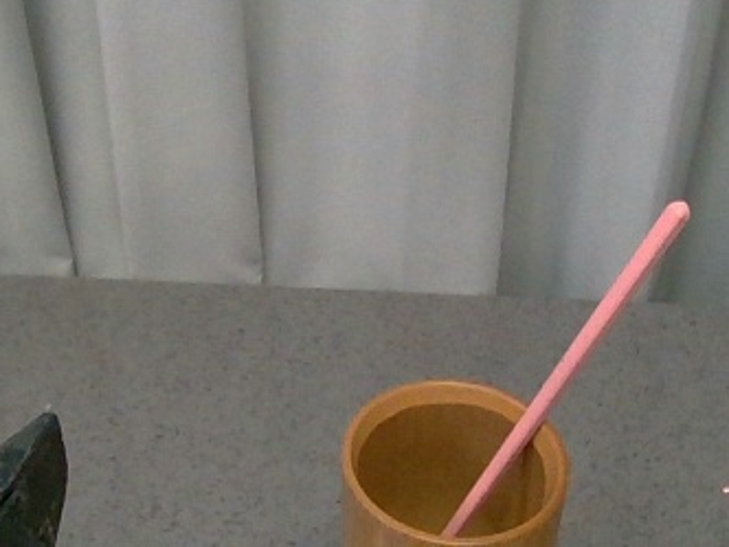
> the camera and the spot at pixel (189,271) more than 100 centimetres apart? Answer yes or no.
No.
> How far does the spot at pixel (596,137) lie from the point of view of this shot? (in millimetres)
598
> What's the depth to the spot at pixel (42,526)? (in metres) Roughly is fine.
0.09
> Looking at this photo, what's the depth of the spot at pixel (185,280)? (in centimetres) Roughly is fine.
64
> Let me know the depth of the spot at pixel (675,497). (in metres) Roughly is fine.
0.48
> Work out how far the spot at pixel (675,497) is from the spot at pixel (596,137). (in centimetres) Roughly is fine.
25
